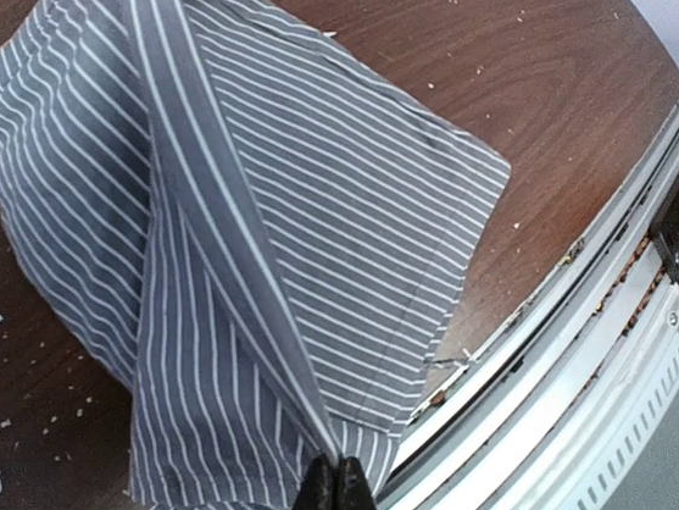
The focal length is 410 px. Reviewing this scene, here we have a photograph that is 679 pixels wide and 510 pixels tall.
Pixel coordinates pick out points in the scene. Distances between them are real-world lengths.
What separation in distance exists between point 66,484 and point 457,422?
7.68 inches

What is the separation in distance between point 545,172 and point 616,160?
0.266 ft

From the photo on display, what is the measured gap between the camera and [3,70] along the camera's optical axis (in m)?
0.15

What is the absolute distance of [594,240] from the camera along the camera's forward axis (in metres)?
0.23

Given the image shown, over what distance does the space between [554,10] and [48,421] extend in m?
0.43

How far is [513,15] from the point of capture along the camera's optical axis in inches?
9.69

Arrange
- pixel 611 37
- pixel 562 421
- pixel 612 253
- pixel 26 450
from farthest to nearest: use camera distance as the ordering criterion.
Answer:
pixel 611 37, pixel 612 253, pixel 562 421, pixel 26 450

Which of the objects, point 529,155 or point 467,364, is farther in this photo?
point 529,155

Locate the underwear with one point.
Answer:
(246, 240)

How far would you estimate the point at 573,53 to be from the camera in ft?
0.84

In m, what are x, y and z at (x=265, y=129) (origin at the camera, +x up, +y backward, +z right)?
(0.059, -0.185, -0.035)

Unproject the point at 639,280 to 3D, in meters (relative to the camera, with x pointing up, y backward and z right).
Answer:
(-0.016, -0.237, 0.212)

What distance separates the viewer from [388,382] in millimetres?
180

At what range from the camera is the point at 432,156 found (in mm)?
205

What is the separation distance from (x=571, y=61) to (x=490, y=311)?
0.678 feet

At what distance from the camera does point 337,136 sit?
0.634ft

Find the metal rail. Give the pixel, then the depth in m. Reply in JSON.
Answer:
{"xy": [563, 362], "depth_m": 0.211}

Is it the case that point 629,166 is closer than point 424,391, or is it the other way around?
point 424,391

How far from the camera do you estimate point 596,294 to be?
0.738 ft
